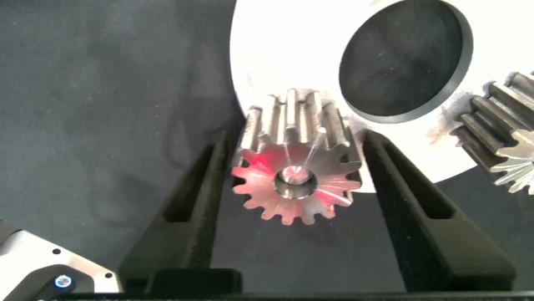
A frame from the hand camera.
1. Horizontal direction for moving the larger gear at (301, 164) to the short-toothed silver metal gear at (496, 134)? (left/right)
Right.
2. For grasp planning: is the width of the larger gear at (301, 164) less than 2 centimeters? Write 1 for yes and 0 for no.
0
